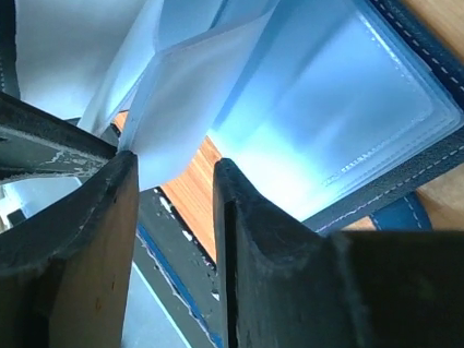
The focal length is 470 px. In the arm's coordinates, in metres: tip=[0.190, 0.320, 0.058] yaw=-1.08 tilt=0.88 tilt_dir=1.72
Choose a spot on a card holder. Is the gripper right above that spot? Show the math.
Card holder: pixel (280, 104)
Where the gripper would land: (259, 114)
Gap right in the picture ≈ 0.009 m
Gap up in the picture ≈ 0.010 m
Picture right, in the arm's axes = (cos(yaw), sin(yaw)) = (cos(-1.08), sin(-1.08)) = (0.471, -0.882)
Picture up, in the arm's axes = (-sin(yaw), cos(yaw)) = (0.882, 0.471)
Move = gap right × picture right + gap up × picture up = 0.009 × (0.471, -0.882) + 0.010 × (0.882, 0.471) = (0.013, -0.003) m
New position = tip + move = (0.190, 0.320) + (0.013, -0.003) = (0.203, 0.317) m
Length of the move = √(0.013² + (-0.003)²) = 0.013 m
Lined up (within 0.02 m)? 0.013 < 0.02, so yes
